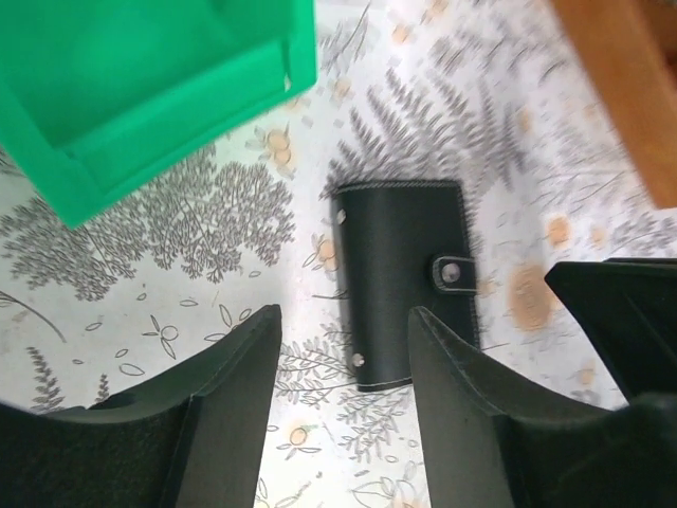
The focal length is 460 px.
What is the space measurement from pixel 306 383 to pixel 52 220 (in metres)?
0.13

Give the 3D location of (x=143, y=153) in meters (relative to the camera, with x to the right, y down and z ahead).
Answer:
(-0.070, -0.036, 0.167)

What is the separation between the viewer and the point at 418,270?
0.784 feet

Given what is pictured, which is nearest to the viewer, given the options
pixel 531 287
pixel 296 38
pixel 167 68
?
pixel 296 38

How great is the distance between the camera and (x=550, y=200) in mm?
319

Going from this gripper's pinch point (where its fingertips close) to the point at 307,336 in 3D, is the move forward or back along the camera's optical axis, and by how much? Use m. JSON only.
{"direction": "forward", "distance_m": 0.079}

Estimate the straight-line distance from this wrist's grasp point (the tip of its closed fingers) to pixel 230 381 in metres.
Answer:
0.07

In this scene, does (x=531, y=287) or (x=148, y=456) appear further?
(x=531, y=287)

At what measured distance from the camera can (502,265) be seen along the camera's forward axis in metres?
0.29

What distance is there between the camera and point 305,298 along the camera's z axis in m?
0.23

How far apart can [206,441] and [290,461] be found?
0.16m

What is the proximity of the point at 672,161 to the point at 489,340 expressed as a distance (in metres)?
0.22

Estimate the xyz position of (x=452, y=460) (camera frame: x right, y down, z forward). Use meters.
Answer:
(0.023, 0.041, 0.088)

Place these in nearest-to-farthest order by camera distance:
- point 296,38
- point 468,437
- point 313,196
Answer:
point 468,437 < point 296,38 < point 313,196

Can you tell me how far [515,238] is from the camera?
0.30 metres

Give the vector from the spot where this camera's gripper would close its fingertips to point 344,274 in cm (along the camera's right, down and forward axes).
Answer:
(0.1, -0.9, 9.1)

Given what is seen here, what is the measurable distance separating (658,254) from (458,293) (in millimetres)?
244

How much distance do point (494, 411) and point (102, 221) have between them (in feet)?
0.58

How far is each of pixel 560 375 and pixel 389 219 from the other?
17.9 cm

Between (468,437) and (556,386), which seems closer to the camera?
(468,437)

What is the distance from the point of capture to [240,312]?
21.5 cm

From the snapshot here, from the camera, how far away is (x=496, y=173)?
11.67 inches

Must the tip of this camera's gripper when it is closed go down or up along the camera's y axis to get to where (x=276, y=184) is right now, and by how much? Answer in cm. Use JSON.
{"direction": "up", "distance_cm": 5.5}

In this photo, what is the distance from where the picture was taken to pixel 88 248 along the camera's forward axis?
189mm

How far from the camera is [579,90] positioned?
344mm

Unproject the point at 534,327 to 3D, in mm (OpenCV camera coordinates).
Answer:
(132, 50, 301)

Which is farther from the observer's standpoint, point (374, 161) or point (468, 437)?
point (374, 161)
